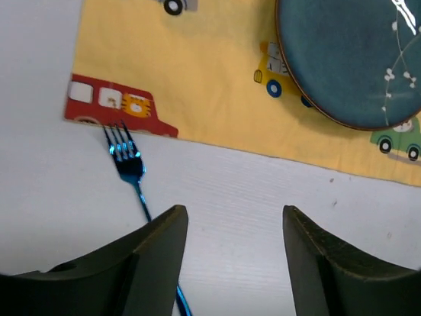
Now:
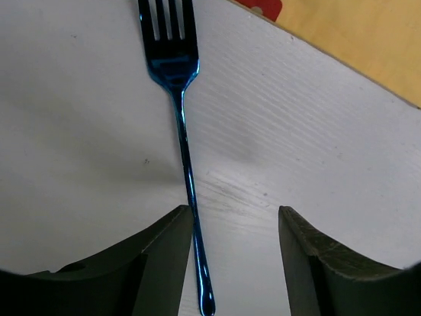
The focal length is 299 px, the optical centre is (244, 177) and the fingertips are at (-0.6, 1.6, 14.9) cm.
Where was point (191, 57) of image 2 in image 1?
[139, 164]
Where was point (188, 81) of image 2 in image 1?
[141, 176]
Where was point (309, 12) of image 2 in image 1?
[192, 129]
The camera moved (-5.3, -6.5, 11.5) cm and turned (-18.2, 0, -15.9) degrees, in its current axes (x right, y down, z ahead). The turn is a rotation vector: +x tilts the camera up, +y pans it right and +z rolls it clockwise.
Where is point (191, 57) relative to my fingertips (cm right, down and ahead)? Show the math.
In image 1: (139, 164)
Lens distortion: small
Corrected for the turn = (139, 164) rotated by (18.2, 0, 15.9) degrees = (152, 33)
Parallax in x = 152 - 191 = -39 px
Pixels from centre = 152 - 244 = -92 px
Depth = (focal length × move right - pixels from centre × move ahead) / parallax = (299 × (-5.3) - (-92) × 11.5) / (-39) = (-1584.7 - (-1058)) / (-39) = -526.7 / (-39) = 13.5 cm
Right of the camera = (x - centre x) × depth / focal length = (191 - 244) × 13.5 / 299 = -2.4 cm
Down from the camera = (y - centre y) × depth / focal length = (57 - 177) × 13.5 / 299 = -5.4 cm
Offset = (right, down, depth) - fingertips = (-2.4, -5.4, 13.5) - (-0.6, 1.6, 14.9) = (-1.8, -7.0, -1.4) cm
If I closed now, would that point be between the fingertips? no
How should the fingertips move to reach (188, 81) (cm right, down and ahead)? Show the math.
In image 1: (141, 176)
Lens distortion: small
Corrected for the turn = (141, 176) rotated by (18.2, 0, 15.9) degrees = (152, 48)
Parallax in x = 152 - 188 = -36 px
Pixels from centre = 152 - 244 = -92 px
Depth = (focal length × move right - pixels from centre × move ahead) / parallax = (299 × (-5.3) - (-92) × 11.5) / (-36) = (-1584.7 - (-1058)) / (-36) = -526.7 / (-36) = 14.6 cm
Right of the camera = (x - centre x) × depth / focal length = (188 - 244) × 14.6 / 299 = -2.7 cm
Down from the camera = (y - centre y) × depth / focal length = (81 - 177) × 14.6 / 299 = -4.7 cm
Offset = (right, down, depth) - fingertips = (-2.7, -4.7, 14.6) - (-0.6, 1.6, 14.9) = (-2.1, -6.3, -0.3) cm
If I closed now, would that point be between the fingertips? no
